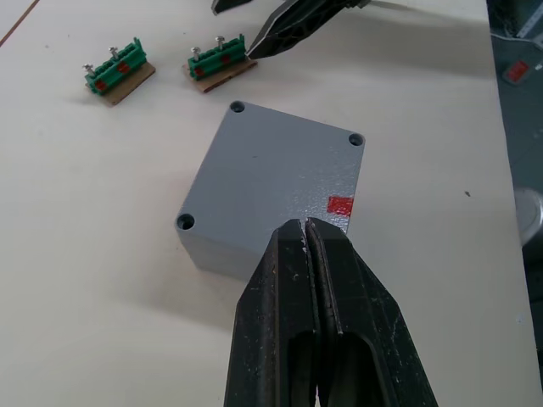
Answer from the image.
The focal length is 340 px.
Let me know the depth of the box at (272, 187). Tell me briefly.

The depth is 5.9 inches.

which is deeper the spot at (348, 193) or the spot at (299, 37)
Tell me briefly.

The spot at (299, 37) is further away.

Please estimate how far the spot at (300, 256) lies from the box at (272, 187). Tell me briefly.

3.1 inches

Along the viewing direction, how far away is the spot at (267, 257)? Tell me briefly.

About 3.0 inches from the camera.

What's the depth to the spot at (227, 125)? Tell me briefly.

6.4 inches, roughly.

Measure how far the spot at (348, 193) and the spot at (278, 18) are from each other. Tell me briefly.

Roughly 5.0 inches in a straight line.

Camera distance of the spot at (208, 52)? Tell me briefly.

Depth: 9.3 inches.

